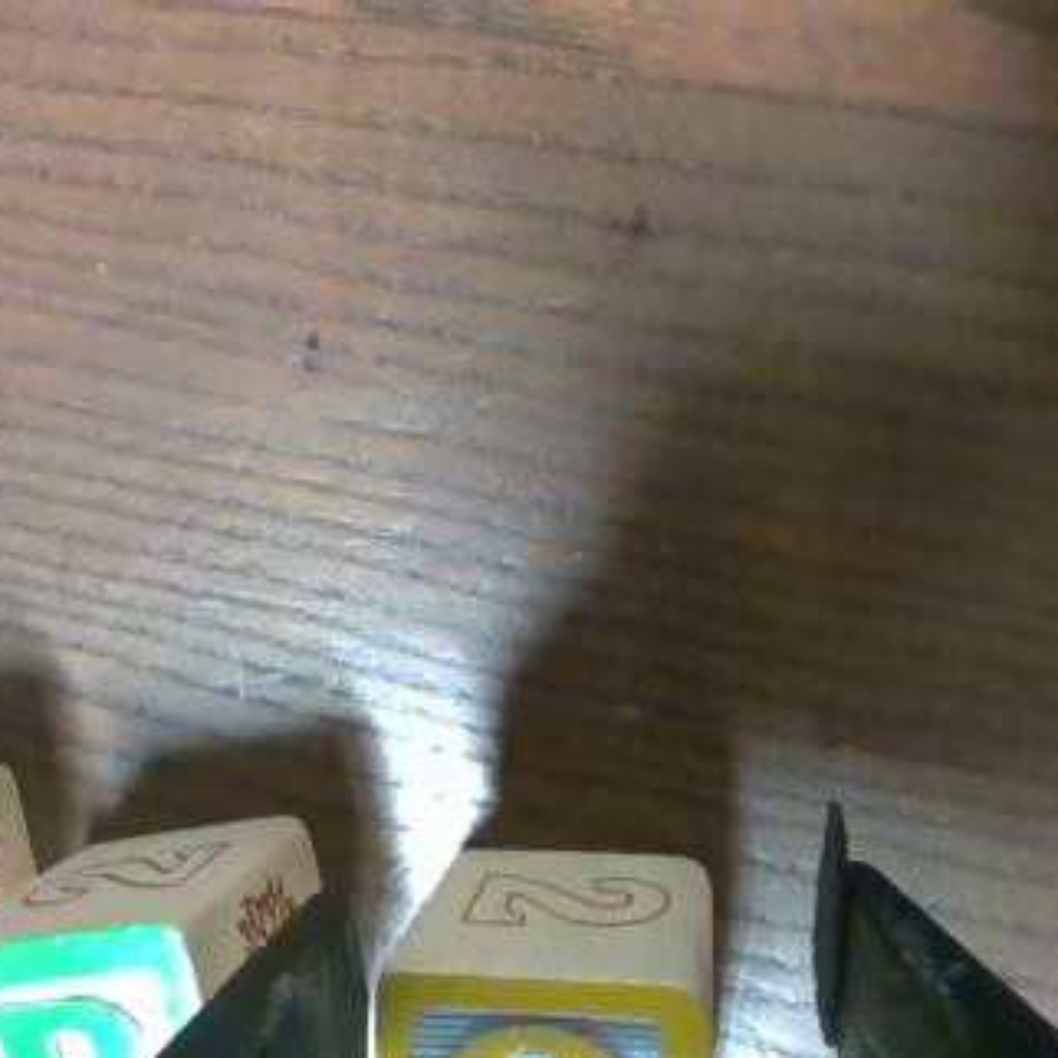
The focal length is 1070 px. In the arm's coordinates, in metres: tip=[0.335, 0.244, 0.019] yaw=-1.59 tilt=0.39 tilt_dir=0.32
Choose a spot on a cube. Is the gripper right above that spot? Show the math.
Cube: at (550, 974)
Spot straight below the gripper: (568, 978)
Offset right in the picture ≈ -0.001 m
Offset up in the picture ≈ 0.001 m
Picture right, in the arm's axes = (cos(yaw), sin(yaw)) = (cos(-1.59), sin(-1.59)) = (-0.019, -1.000)
Picture up, in the arm's axes = (-sin(yaw), cos(yaw)) = (1.000, -0.019)
Move = offset right × picture right + offset up × picture up = -0.001 × (-0.019, -1.000) + 0.001 × (1.000, -0.019) = (0.001, 0.001) m
New position = tip + move = (0.335, 0.244) + (0.001, 0.001) = (0.336, 0.245) m
Distance to move = √(0.001² + 0.001²) = 0.001 m
Lined up (within 0.02 m)? 0.001 < 0.02, so yes
